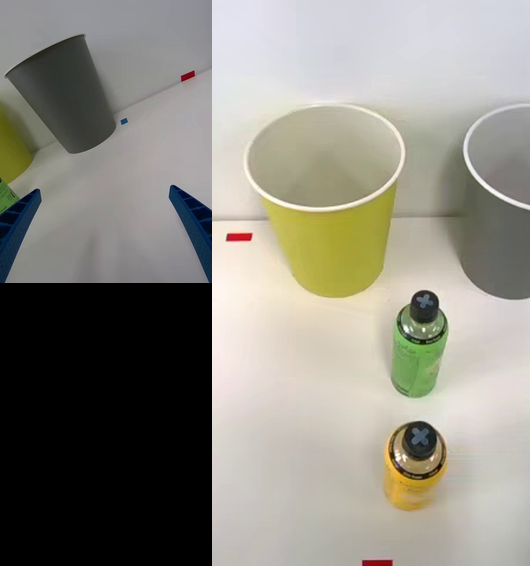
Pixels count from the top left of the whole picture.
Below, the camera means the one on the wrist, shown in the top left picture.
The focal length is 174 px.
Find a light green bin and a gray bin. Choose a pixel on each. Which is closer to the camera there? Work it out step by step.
Light green bin: pixel (10, 150), depth ≈ 46.2 cm
Gray bin: pixel (66, 97), depth ≈ 36.0 cm
Comparison: 36.0 < 46.2
Answer: gray bin
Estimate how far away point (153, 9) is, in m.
0.462
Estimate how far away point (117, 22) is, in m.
0.470
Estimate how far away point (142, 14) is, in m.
0.466
